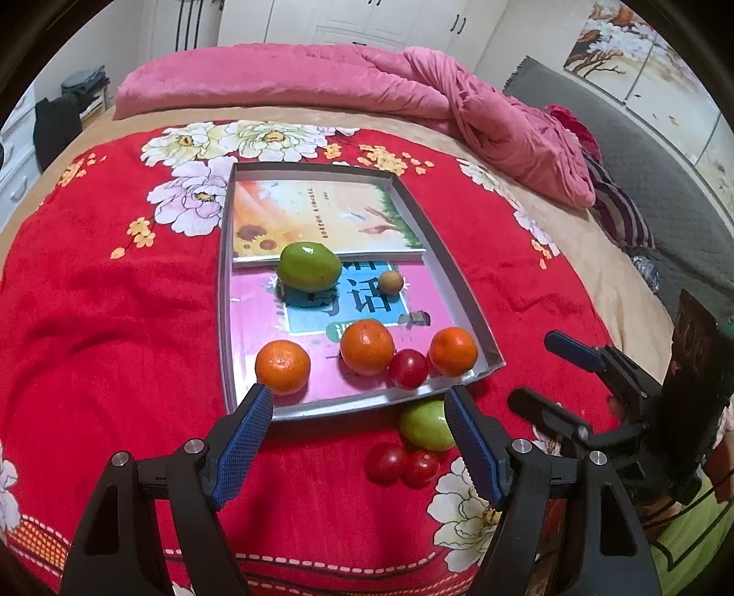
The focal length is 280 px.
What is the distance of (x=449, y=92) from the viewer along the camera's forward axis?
1.992ft

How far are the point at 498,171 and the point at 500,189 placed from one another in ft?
0.577

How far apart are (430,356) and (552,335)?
0.345 feet

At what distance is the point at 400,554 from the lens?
0.150m

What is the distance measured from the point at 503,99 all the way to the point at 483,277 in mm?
556

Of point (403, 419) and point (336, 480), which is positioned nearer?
point (336, 480)

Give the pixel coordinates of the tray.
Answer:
(458,275)

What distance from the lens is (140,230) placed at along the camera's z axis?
0.219m

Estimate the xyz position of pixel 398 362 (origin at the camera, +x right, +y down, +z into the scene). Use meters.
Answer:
(0.027, 0.036, 0.208)

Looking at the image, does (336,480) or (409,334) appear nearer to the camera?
(336,480)

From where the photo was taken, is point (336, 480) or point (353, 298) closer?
point (336, 480)

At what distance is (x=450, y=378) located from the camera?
233 millimetres

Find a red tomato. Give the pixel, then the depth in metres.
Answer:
(408, 368), 0.204 metres

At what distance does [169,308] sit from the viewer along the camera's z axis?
0.658 ft

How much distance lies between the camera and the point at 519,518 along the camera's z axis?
0.047m

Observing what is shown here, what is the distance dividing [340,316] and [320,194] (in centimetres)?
17.0

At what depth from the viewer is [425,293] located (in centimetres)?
29.0

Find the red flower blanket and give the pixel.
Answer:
(114, 321)

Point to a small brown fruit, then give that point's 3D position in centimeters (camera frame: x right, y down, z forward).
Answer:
[391, 281], at (2.7, -3.0, 25.9)

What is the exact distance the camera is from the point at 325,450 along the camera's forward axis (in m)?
0.182

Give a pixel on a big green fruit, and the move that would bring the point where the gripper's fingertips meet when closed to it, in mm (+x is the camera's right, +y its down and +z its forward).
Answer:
(309, 267), offset (-41, -71, 88)

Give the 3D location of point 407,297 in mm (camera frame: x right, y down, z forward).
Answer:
(46, -16, 278)
